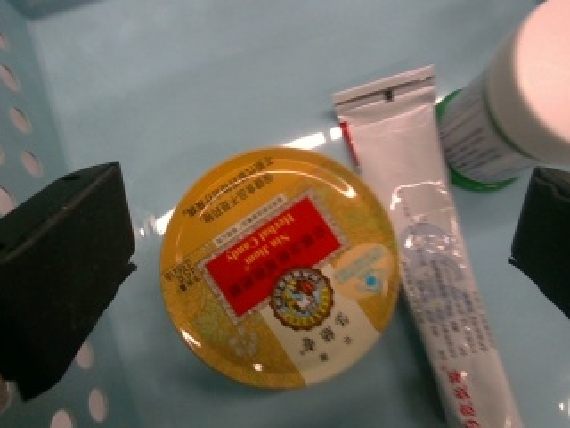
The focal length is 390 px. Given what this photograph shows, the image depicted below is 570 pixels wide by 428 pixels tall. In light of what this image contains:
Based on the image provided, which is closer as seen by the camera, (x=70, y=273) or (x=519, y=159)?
(x=70, y=273)

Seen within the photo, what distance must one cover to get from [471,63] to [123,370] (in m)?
0.167

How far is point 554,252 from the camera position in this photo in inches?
2.83

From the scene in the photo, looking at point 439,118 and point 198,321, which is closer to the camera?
point 198,321

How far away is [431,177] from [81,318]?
106 millimetres

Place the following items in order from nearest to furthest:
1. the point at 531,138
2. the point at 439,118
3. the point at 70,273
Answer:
the point at 70,273 → the point at 531,138 → the point at 439,118

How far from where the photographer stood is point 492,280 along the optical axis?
0.441 feet

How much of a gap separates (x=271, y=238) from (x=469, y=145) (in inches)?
2.68

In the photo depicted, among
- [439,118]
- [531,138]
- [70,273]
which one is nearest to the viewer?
[70,273]

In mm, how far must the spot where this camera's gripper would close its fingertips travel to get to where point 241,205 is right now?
22

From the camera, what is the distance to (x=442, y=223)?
122mm

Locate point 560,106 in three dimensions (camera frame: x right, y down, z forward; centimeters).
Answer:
(6.5, -2.6, 8.9)

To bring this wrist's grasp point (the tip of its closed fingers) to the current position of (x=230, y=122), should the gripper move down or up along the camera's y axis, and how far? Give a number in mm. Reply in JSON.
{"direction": "up", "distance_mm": 30}

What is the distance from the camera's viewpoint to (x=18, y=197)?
10.9 centimetres

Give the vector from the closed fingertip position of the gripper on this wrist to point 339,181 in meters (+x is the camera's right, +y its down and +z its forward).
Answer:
(0.007, -0.005, 0.007)

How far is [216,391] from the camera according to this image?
0.130 m

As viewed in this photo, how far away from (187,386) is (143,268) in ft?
0.140

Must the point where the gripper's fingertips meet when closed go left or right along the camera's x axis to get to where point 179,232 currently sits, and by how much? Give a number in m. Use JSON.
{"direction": "left", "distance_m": 0.039}

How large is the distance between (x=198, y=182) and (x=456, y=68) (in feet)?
0.355

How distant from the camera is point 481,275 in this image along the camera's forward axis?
0.135 m

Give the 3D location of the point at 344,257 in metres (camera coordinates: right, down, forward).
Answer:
(0.017, 0.013, 0.111)

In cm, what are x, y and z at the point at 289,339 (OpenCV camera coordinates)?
(0.1, 3.5, 10.9)

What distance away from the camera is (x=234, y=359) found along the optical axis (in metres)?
0.108

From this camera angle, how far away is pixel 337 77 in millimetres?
147

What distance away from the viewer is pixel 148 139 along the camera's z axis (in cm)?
14.5

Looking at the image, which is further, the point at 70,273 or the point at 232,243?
the point at 232,243

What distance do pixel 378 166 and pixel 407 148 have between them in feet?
0.037
